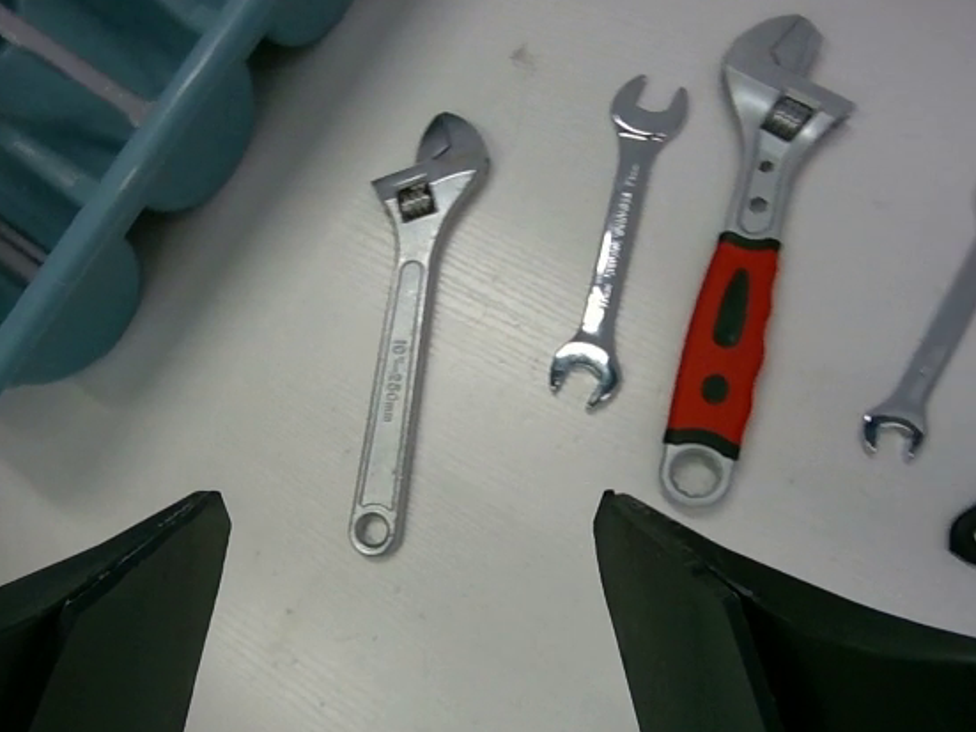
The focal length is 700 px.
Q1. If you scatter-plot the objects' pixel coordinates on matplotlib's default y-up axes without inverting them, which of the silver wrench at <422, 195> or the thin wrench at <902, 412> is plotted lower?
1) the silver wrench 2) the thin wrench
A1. 1)

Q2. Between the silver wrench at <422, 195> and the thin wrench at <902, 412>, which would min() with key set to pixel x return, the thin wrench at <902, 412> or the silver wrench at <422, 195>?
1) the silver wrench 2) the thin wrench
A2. 1)

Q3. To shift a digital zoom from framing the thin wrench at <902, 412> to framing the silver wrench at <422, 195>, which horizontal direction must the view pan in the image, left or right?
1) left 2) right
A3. 1)

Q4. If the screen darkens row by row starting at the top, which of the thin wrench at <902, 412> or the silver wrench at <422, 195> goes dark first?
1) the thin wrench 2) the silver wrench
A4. 2)

